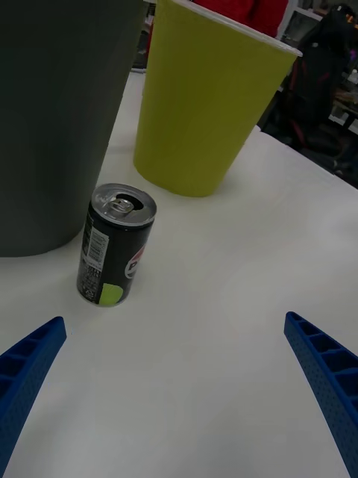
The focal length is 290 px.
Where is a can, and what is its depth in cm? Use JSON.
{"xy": [117, 228], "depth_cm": 21.2}
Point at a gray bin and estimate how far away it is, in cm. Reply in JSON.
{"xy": [63, 84], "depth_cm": 18.4}
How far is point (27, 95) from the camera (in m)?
0.178
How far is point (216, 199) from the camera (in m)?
0.490
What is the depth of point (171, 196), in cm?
45.2
